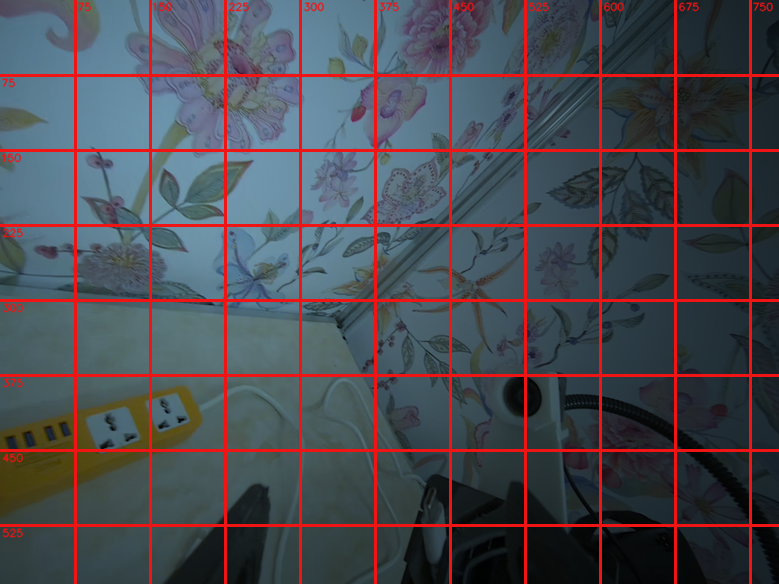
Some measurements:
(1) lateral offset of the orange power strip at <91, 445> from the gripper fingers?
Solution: Left: 25.1 cm.
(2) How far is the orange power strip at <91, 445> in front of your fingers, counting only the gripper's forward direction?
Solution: 15.4 cm.
